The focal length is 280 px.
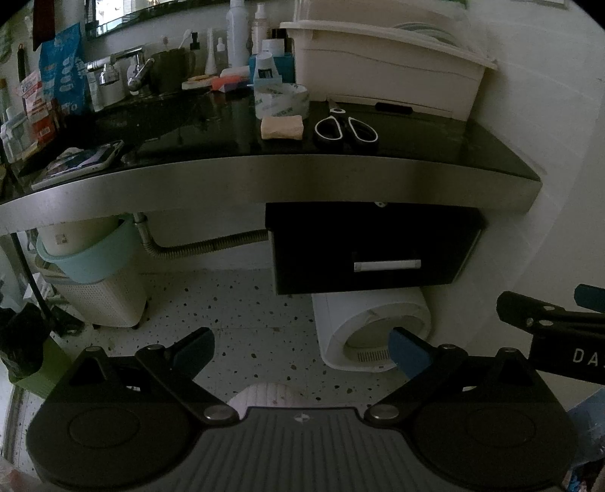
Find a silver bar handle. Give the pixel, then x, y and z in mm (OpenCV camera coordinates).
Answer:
(387, 265), at (167, 5, 545)

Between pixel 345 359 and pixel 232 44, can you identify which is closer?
pixel 232 44

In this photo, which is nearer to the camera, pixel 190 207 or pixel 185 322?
pixel 190 207

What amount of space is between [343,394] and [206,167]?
0.790 m

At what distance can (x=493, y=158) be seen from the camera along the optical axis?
0.361 meters

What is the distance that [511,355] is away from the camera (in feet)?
0.249

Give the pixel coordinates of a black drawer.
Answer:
[370,246]

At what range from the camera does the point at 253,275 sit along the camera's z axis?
1173mm

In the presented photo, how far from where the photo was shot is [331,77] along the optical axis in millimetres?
421

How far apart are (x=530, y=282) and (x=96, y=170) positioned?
73.8 centimetres

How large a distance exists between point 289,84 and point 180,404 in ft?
1.537

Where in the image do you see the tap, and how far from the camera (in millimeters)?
[137,80], 515 millimeters

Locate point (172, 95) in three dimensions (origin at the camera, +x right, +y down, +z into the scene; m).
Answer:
(-0.328, -0.418, 0.560)

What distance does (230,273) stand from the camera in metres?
1.174

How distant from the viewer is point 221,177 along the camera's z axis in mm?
320

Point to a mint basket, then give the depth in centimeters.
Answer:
(90, 249), 56.7 centimeters

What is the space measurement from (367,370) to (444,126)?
67.3 cm

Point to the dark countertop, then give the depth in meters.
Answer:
(435, 151), 0.344 meters

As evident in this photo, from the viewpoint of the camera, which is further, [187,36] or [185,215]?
[185,215]

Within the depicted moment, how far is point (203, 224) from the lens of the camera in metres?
0.942

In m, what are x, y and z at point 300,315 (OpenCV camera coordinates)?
(-0.011, 0.197, 1.038)

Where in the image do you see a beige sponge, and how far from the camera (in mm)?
[281, 128], 322 mm

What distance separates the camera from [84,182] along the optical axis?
0.292 m
